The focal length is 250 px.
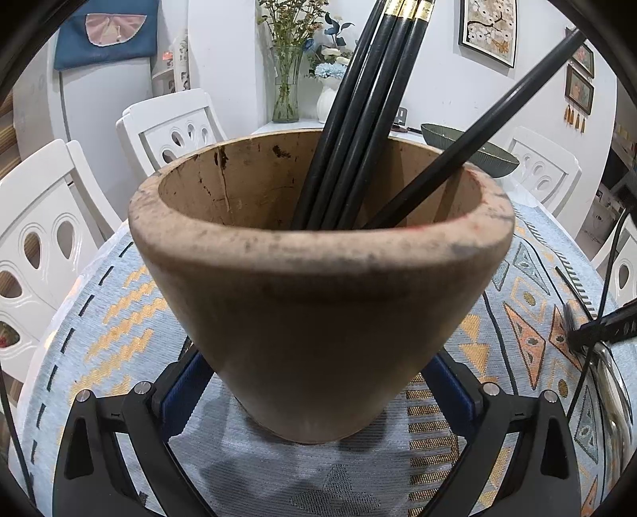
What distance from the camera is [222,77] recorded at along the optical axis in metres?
0.57

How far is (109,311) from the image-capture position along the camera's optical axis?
0.16 m

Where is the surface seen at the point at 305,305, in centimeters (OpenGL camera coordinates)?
(-0.1, -0.5, -3.2)

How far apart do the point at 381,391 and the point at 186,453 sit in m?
0.11

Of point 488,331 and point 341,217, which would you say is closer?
point 341,217

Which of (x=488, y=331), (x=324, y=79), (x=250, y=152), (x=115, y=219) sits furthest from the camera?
(x=324, y=79)

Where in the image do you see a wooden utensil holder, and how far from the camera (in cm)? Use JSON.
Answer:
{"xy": [318, 298], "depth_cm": 3.1}

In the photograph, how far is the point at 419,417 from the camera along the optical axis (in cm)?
10.8

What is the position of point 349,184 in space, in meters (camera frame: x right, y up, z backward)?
(0.013, 0.032, -0.087)

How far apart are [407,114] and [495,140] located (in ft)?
1.34

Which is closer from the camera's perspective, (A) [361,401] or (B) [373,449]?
(A) [361,401]

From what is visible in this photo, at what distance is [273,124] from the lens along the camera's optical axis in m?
0.72

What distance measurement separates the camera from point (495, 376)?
12.1 cm

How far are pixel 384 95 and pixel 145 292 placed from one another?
0.22m

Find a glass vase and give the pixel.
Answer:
(285,87)

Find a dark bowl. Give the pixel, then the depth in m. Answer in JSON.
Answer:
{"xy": [494, 159], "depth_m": 0.365}

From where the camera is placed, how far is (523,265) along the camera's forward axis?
206 mm

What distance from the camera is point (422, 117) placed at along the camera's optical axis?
75.4 centimetres

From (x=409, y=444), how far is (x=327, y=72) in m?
0.87

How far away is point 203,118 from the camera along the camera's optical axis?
0.53 metres
